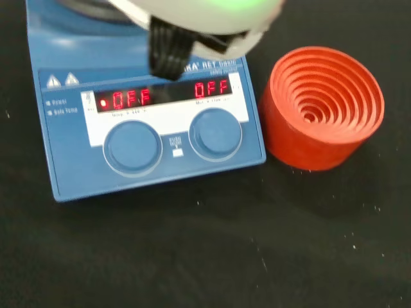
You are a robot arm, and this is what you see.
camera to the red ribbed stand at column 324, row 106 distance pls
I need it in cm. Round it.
About 35 cm
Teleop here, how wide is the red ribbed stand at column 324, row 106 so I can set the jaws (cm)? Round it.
About 9 cm
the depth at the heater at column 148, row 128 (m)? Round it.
About 0.29 m
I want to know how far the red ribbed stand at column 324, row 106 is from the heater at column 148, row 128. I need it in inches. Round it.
About 6 in
